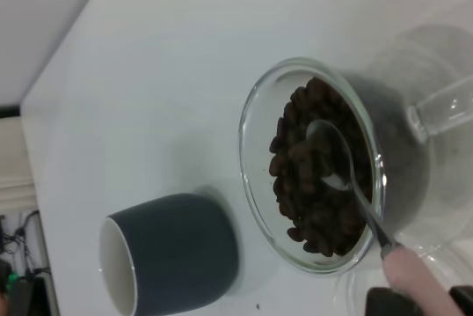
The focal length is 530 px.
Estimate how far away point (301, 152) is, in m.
0.22
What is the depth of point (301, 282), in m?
0.35
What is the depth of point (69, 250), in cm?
84.2
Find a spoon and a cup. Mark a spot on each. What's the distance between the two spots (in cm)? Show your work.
Spoon: pixel (409, 276), depth ≈ 12.7 cm
Cup: pixel (169, 254), depth ≈ 37.4 cm
Gap in the image plane ≈ 8.2 cm
Depth gap = 37.4 - 12.7 = 24.7 cm
Total distance = sqrt(gap in the image plane^2 + depth gap^2) = sqrt(8.2^2 + 24.7^2) = 26.0 cm
